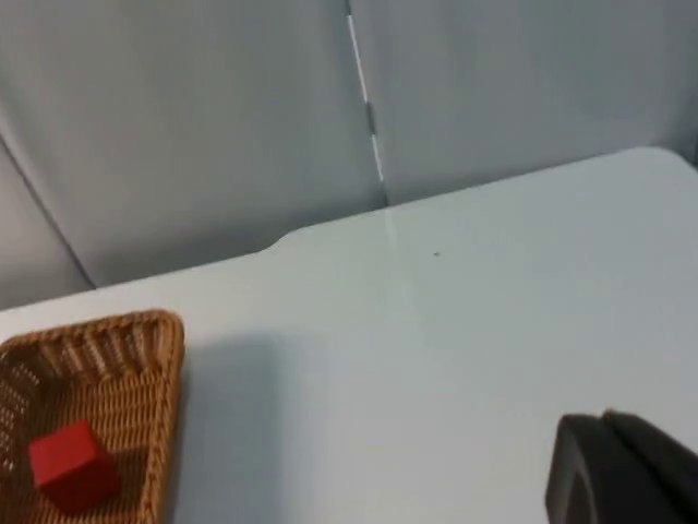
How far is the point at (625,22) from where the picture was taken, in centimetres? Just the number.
72.4
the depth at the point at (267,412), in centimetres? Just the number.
61.2
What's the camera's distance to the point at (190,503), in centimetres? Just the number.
55.2
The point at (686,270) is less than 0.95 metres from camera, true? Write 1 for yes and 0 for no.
1
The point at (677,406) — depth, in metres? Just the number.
0.538
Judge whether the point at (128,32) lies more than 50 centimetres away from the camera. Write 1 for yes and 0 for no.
1
